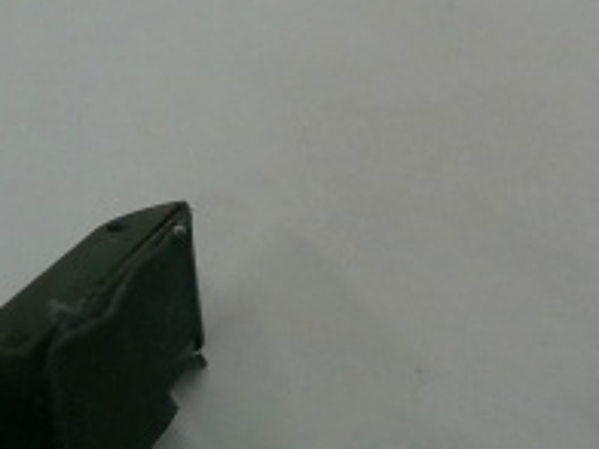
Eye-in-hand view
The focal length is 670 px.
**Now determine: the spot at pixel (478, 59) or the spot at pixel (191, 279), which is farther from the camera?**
The spot at pixel (478, 59)

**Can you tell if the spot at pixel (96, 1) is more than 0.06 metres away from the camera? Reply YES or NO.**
YES

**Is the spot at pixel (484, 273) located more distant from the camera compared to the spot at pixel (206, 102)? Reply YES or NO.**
NO

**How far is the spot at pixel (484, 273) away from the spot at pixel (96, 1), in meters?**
Approx. 0.095 metres

